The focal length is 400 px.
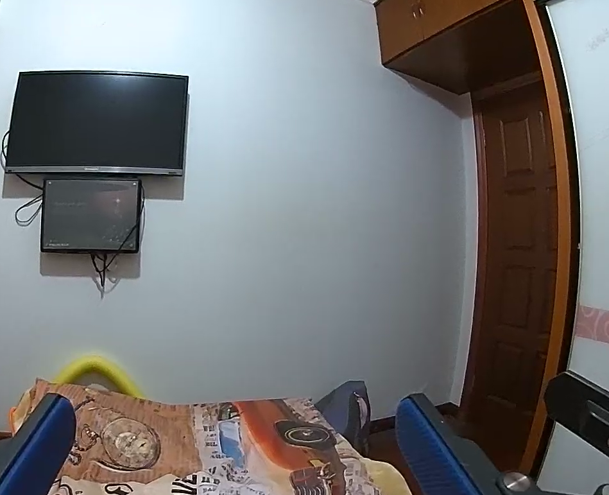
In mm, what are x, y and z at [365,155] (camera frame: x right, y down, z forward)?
(320, -469, 1977)

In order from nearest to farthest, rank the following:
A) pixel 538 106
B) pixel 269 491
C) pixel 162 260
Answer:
pixel 269 491, pixel 162 260, pixel 538 106

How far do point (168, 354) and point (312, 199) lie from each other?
0.947 meters

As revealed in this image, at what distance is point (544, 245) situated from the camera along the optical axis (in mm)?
1797

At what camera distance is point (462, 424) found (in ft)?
6.999

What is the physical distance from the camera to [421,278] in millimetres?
2150

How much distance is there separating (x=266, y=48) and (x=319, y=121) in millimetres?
444

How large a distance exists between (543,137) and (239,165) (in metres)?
1.606

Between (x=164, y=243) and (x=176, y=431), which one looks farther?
(x=164, y=243)

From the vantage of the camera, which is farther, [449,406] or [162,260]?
[449,406]

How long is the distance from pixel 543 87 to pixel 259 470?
7.242 feet

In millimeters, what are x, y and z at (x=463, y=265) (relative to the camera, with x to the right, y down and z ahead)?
(992, 91, 2320)

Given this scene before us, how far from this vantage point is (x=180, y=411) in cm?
99.2

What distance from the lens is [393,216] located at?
2.054 meters

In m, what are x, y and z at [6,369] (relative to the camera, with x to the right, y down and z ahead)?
(-1.200, 0.480, 1.210)

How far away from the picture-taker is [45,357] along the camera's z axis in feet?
4.248

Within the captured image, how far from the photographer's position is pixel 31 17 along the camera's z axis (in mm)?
1240

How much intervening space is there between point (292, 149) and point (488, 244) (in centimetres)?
127.2

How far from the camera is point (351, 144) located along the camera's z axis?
1.943m

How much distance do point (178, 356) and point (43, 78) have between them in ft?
4.292

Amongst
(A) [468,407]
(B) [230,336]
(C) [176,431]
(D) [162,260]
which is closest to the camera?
(C) [176,431]

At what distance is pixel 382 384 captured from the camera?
2044mm

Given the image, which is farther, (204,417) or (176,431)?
(204,417)
